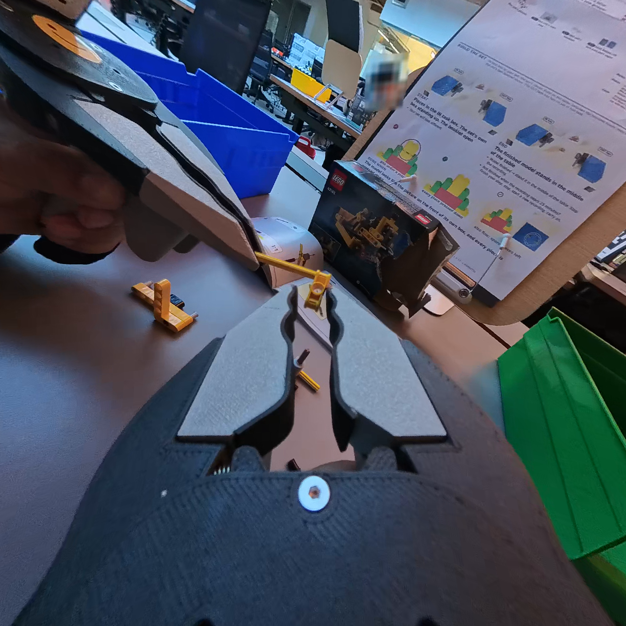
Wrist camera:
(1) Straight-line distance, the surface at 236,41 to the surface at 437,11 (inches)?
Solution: ~250in
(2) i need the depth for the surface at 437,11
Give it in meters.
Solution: ~4.89m
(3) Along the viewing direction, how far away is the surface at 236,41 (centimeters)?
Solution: ~118cm
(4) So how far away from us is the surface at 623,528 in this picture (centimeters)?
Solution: ~16cm
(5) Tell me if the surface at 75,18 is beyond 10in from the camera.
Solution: No
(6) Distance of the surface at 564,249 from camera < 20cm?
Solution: No
